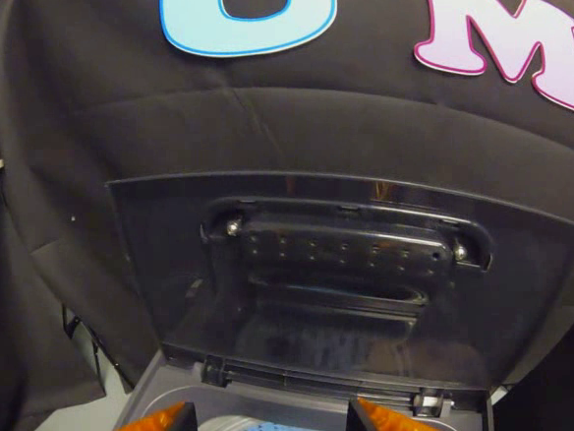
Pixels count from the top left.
> When you look at this picture and think about how far things are from the camera, which would you say is nearer, pixel <364, 260> or pixel <147, 376>?
pixel <364, 260>
> Is pixel <307, 162> further back in the scene than pixel <294, 379>? Reply YES or NO.
YES
> Please report the distance between the lens and the lid at <341, 278>. (Unit: meters) A rough figure will do. Just the number.
0.22
